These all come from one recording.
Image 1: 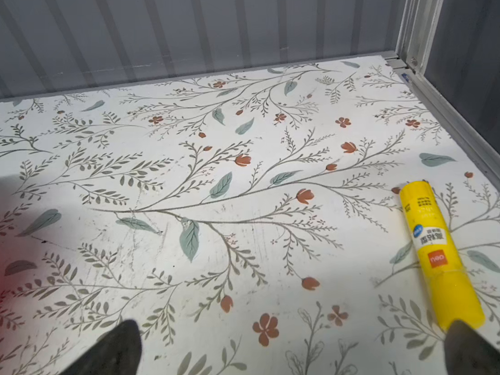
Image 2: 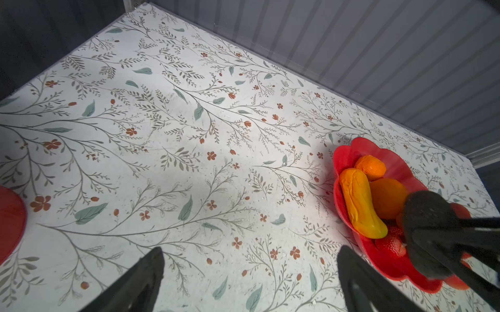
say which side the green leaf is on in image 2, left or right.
left
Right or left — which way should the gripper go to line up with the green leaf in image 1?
right
